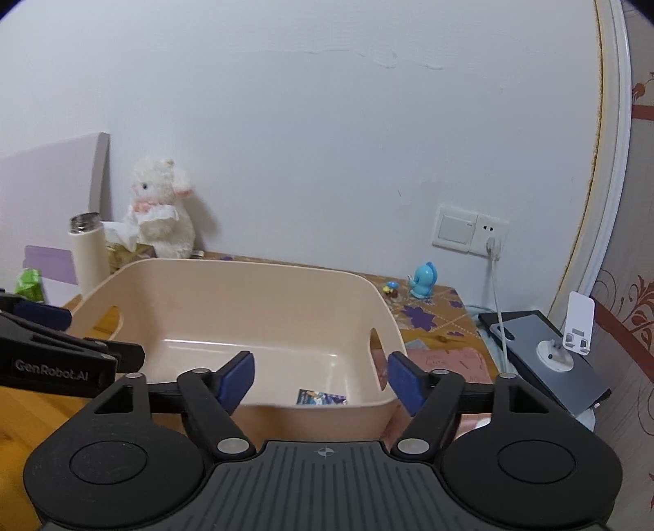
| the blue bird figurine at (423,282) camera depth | 55 cm. |
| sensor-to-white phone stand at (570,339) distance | 41 cm. |
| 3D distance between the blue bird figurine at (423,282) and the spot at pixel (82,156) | 82 cm. |
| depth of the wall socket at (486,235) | 58 cm. |
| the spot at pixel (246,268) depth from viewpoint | 34 cm. |
